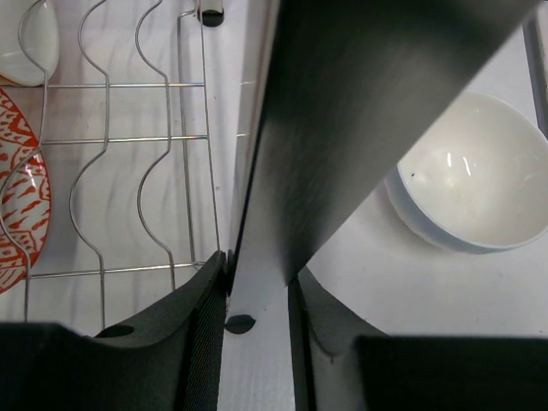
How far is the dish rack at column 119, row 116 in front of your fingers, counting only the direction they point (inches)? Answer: about 6.4 in
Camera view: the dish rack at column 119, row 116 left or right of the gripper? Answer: left
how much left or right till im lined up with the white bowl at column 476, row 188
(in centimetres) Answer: right 16.4 cm
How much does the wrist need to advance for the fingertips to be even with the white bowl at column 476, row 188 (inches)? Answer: about 5.1 in
